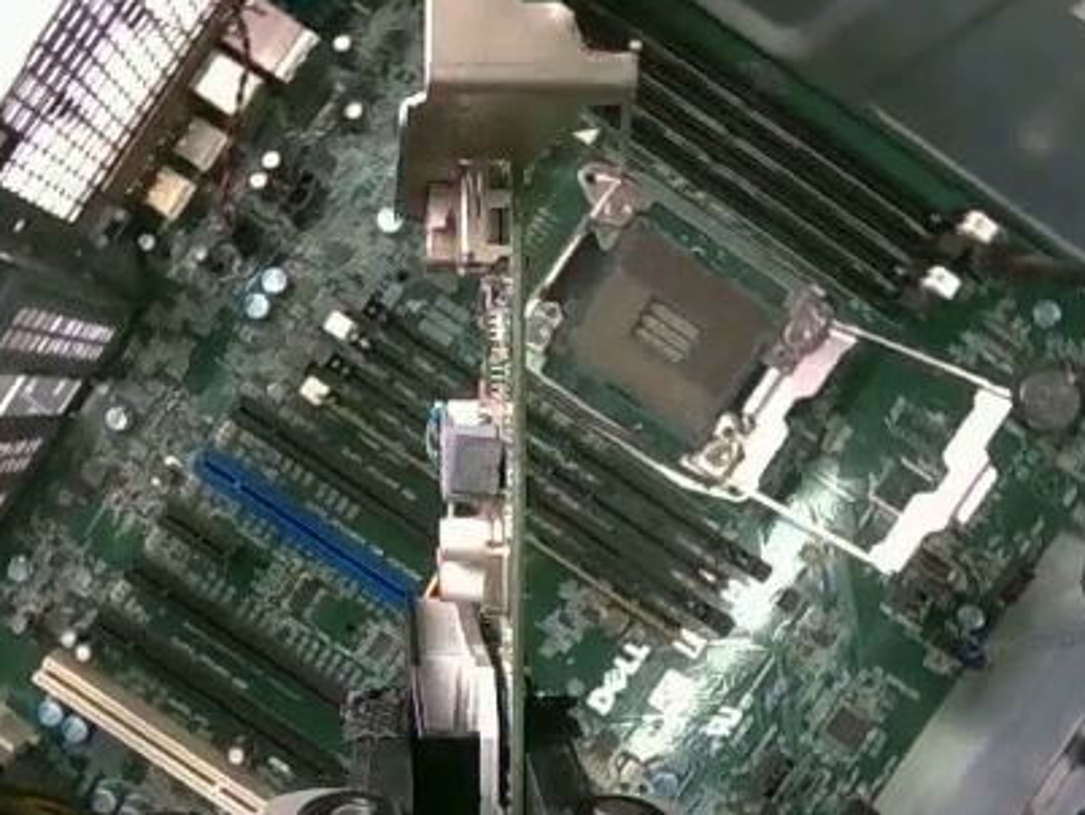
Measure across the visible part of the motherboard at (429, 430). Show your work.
Actual size ≈ 29.8 cm
Endpoints: (136, 246), (915, 735)
Size in pixels = √((915 − 136)² + (735 − 246)²) = 920 px
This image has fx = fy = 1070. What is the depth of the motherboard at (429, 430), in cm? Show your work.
Distance from the camera = focal length × actual size / size in pixels = 1070 × 29.8 / 920 = 34.7 cm
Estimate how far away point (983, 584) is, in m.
0.342
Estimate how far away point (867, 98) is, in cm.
33.1
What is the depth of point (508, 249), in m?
0.145
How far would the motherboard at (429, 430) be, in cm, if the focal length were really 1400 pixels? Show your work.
Distance from the camera = focal length × actual size / size in pixels = 1400 × 29.8 / 920 = 45.3 cm
